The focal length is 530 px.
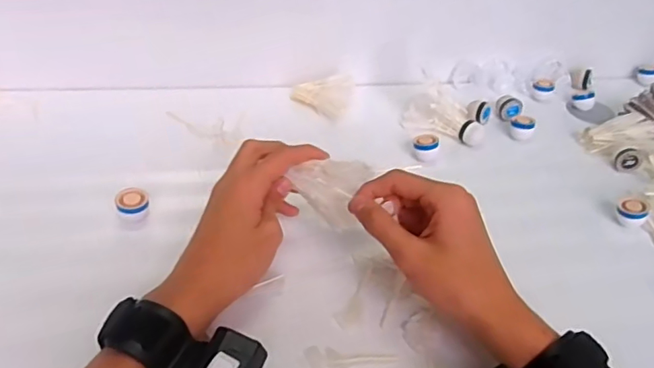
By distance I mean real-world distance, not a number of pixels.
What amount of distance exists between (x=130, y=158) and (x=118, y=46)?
0.936 ft

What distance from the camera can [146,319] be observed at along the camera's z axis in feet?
1.04

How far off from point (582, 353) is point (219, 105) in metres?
0.45

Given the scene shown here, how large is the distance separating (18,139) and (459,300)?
1.521ft

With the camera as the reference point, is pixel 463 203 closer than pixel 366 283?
Yes

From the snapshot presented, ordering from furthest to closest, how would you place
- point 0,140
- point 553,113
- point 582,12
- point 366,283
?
point 582,12
point 553,113
point 0,140
point 366,283

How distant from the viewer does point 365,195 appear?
1.281 ft

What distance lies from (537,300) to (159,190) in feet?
1.38

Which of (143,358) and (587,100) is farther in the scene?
(587,100)

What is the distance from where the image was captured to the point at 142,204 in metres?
0.45

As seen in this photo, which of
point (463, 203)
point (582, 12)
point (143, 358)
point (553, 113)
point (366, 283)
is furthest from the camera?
point (582, 12)

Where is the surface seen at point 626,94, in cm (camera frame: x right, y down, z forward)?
(42.4, -12.7, 74.6)

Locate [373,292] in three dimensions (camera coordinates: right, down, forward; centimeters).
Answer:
(3.6, 8.6, 41.6)

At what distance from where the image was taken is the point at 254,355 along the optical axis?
1.071 ft

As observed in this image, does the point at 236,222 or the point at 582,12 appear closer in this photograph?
the point at 236,222

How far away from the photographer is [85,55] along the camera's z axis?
73.3 centimetres

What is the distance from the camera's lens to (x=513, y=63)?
0.69 m

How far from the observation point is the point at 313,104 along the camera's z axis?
1.989 feet

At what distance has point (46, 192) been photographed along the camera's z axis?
0.49 meters

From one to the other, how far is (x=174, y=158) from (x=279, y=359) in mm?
252

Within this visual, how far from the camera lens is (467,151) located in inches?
22.96

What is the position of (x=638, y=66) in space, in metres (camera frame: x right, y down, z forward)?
(0.434, -0.164, 0.733)

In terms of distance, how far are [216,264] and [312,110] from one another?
29.0cm
